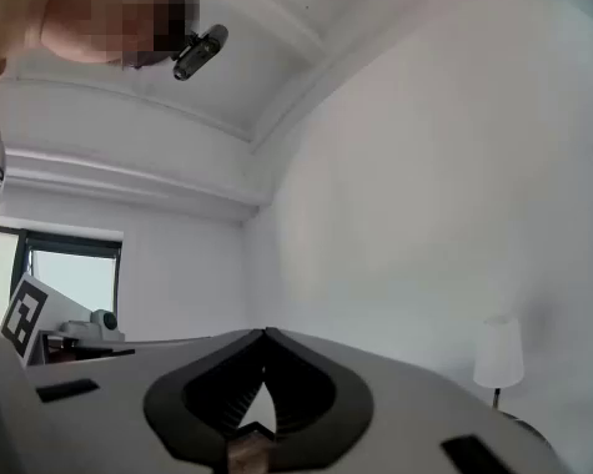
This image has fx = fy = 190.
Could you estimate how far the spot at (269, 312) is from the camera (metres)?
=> I'd estimate 1.377 metres.
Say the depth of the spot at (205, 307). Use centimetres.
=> The camera is 131.5 centimetres from the spot at (205, 307).
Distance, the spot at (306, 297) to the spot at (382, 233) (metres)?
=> Straight line: 0.587 metres.
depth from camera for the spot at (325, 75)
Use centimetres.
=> That's 131.1 centimetres.
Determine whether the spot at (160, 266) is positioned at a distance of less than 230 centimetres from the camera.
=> yes
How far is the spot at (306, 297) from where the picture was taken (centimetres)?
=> It's 114.5 centimetres away.
